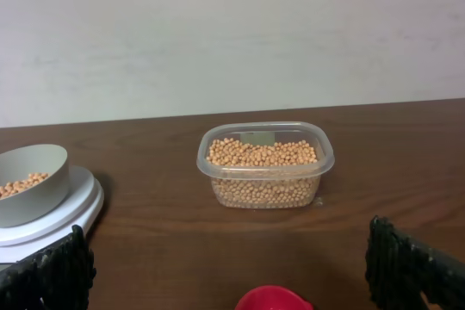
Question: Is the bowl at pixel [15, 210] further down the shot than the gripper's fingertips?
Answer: no

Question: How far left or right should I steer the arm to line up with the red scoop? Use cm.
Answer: right: 3.7

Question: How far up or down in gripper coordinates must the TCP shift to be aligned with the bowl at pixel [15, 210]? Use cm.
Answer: down: 10.2

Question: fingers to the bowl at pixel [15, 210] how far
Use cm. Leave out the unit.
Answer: 28.8

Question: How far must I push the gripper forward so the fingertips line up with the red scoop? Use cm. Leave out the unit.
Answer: 8.0

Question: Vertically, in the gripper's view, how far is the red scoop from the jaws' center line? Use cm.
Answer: down: 12.2

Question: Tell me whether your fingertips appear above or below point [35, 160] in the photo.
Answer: below

